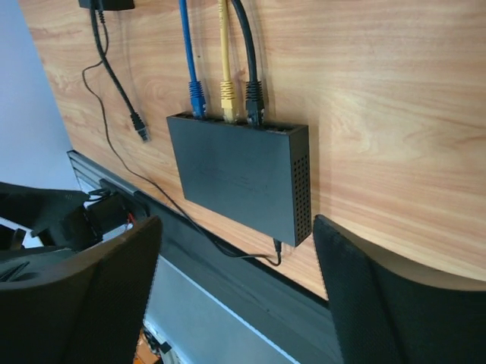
**How far in the gripper's pointing direction does the thin power lead lie beyond the fingertips?**
Roughly 9 cm

**How far away along the pointing direction is the switch from the gripper fingertips?**
Roughly 9 cm

**Should you shift left or right to be lined up with the thin power lead?**
Left

